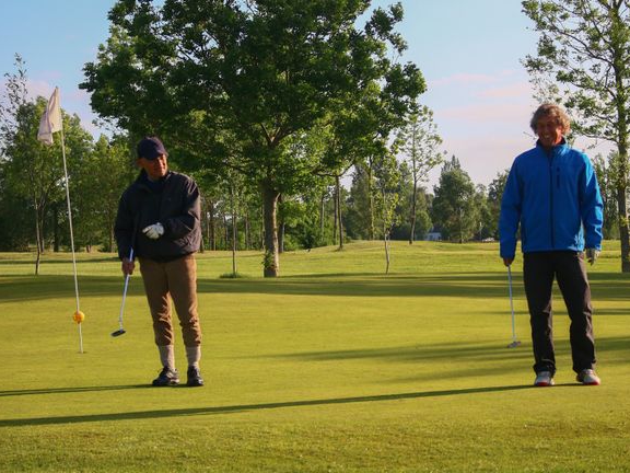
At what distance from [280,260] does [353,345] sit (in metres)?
61.9

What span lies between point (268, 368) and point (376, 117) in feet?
123

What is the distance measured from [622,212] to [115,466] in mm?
50817

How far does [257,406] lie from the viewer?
831 centimetres

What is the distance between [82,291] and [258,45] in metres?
22.0

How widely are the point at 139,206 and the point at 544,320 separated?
173 inches

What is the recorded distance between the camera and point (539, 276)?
9.28 m

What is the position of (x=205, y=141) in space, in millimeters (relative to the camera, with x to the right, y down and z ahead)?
(-5721, -4925, 49584)

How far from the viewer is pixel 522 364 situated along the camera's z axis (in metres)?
11.9

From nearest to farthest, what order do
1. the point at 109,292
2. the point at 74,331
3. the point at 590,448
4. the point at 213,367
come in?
the point at 590,448 → the point at 213,367 → the point at 74,331 → the point at 109,292

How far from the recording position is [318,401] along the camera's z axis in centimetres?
858

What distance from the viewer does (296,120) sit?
48.0 m

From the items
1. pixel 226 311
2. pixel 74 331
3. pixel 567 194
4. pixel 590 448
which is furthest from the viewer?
pixel 226 311

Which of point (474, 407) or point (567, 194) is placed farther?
point (567, 194)

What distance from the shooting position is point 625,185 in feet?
173

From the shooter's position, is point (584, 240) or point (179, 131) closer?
point (584, 240)

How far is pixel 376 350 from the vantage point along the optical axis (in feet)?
46.7

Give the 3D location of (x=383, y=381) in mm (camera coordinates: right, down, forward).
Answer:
(740, 1568, 10280)

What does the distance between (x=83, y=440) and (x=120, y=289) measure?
23.3 m

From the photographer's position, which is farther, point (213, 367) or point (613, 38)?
point (613, 38)

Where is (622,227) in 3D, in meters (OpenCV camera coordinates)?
(17.31, -0.52, 53.23)

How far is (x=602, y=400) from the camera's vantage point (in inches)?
312

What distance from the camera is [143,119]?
4841 centimetres
